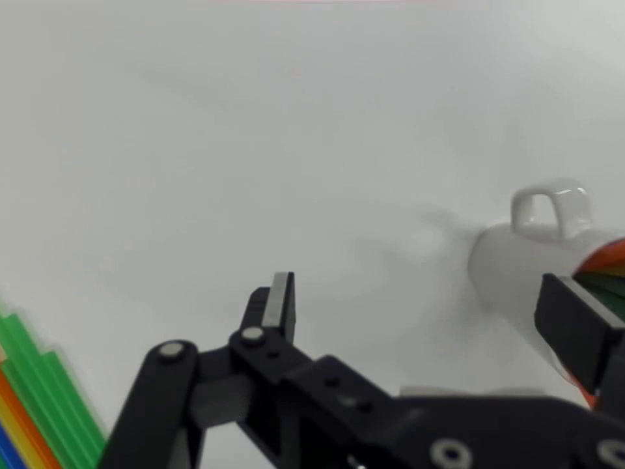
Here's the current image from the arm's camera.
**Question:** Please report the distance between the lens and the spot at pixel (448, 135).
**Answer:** About 30.2 cm.

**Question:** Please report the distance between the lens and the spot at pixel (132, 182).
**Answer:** About 27.8 cm.

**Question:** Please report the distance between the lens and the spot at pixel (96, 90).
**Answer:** About 26.4 cm.

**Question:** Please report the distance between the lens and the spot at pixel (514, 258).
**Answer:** About 26.5 cm.

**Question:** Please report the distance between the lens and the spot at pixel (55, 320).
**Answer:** About 28.8 cm.

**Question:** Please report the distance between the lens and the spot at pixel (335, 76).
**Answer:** About 28.3 cm.

